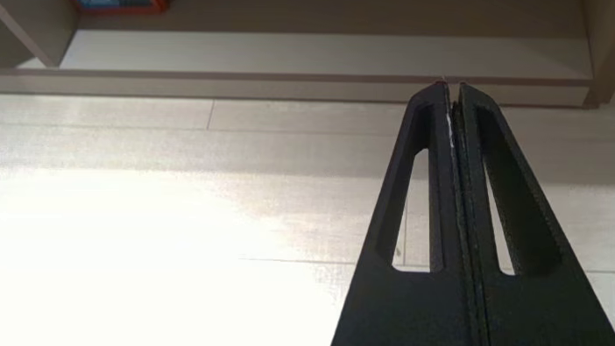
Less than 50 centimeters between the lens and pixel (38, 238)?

no

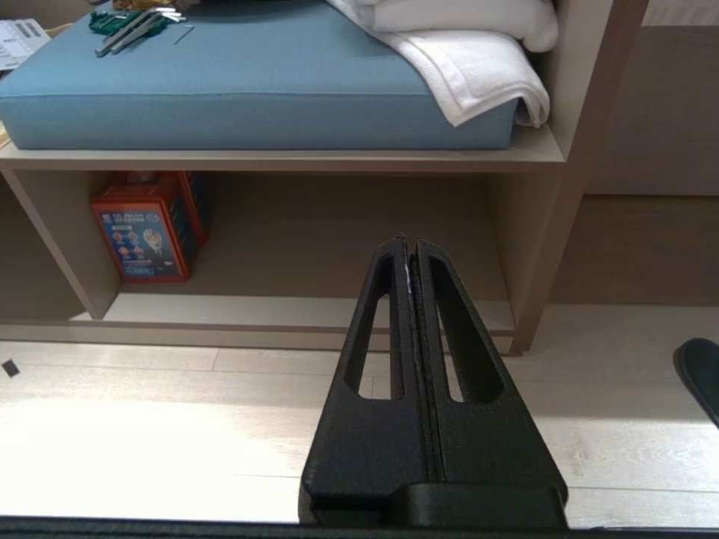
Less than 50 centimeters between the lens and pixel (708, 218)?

no

